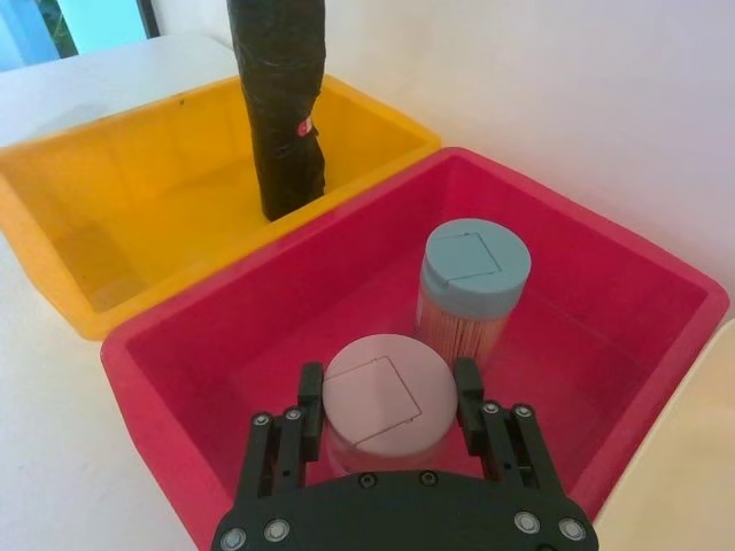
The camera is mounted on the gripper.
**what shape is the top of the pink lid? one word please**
round

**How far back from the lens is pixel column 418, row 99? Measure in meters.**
From the viewpoint of this photo, pixel column 418, row 99 is 0.38 meters away.

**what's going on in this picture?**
a black gripper is around a pink-lidded container in a red bin, with a blue-lidded container also in that bin and a yellow bin next to it.

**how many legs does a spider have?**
a spider has eight legs.

